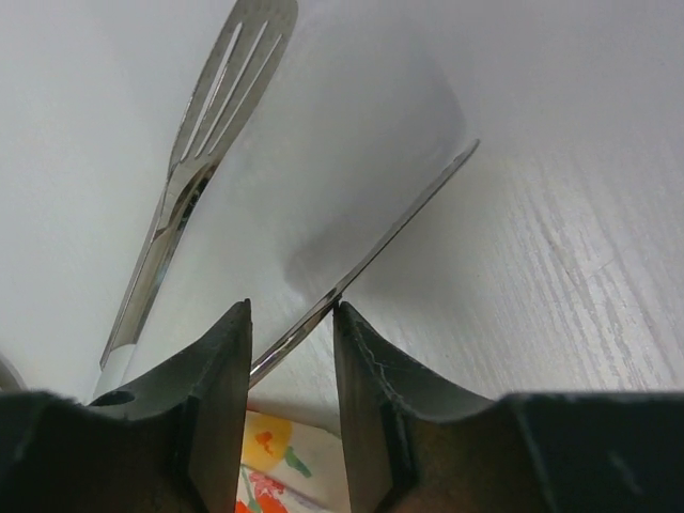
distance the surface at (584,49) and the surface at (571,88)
Around 1.0 centimeters.
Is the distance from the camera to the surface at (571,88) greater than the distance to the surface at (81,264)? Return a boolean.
False
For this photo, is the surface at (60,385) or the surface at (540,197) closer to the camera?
The nearer one is the surface at (540,197).
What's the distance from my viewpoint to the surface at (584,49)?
12.7 centimeters or so.
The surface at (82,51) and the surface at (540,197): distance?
roughly 16.9 centimeters
